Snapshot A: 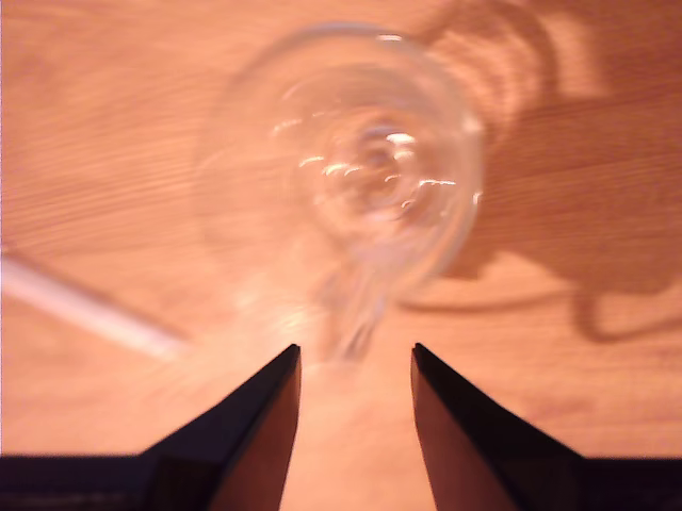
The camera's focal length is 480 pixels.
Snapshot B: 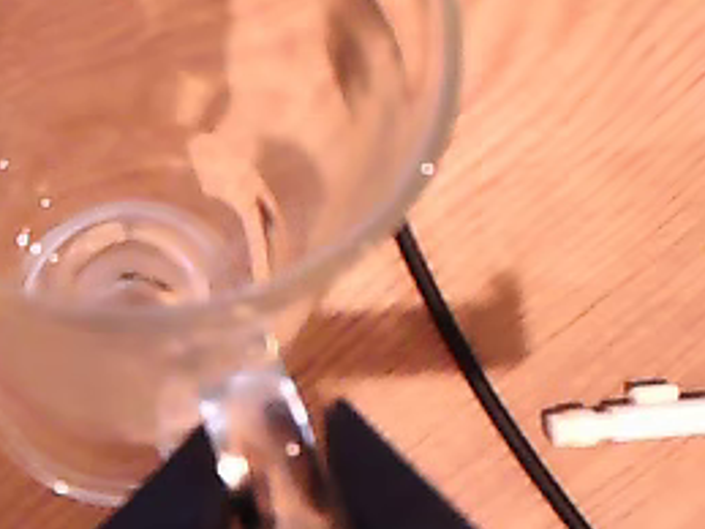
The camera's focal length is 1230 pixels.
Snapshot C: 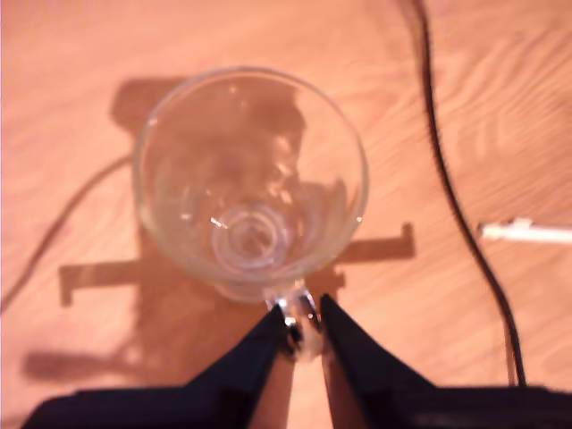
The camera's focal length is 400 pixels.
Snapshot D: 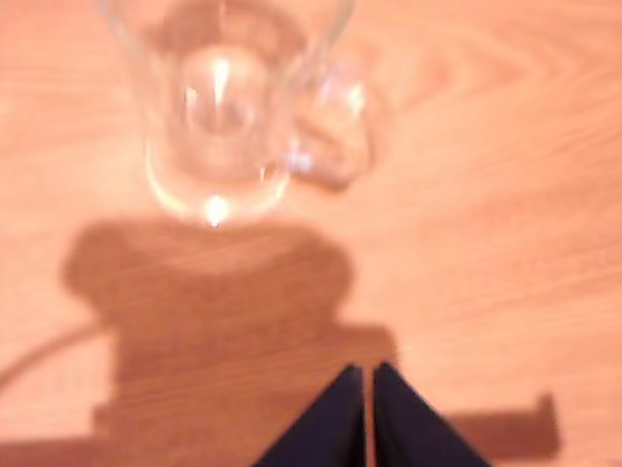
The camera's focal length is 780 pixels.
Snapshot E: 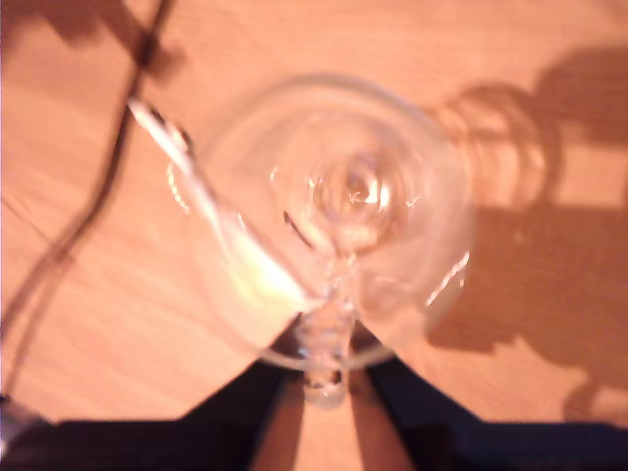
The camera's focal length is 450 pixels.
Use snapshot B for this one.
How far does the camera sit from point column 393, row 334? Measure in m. Maybe 0.287 metres.
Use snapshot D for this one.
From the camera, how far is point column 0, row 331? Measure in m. I'd say 0.263 metres.
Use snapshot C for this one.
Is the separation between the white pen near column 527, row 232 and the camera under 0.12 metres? No
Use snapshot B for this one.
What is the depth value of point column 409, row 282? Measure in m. Around 0.290 metres.
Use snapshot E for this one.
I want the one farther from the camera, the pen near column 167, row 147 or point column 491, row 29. That would be the pen near column 167, row 147.
